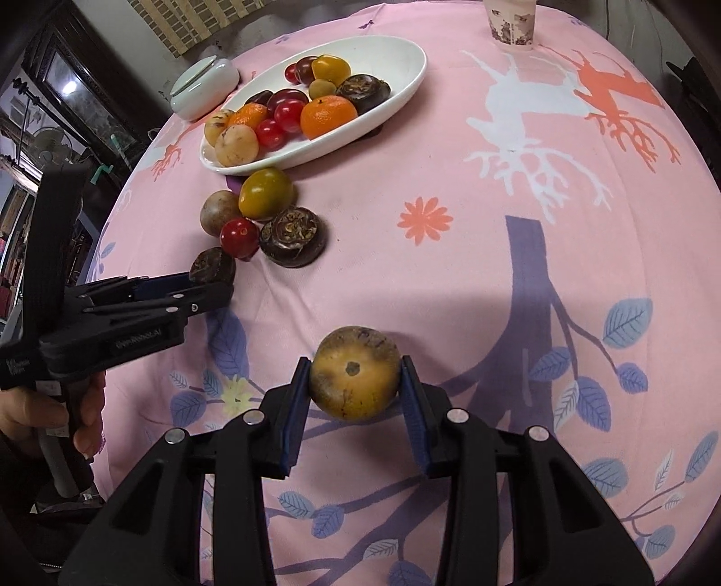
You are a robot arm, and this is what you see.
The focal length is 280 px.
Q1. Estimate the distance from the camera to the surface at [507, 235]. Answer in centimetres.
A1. 14.1

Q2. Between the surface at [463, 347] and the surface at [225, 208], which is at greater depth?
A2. surface at [225, 208]

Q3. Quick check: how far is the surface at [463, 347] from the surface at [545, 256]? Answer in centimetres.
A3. 7.1

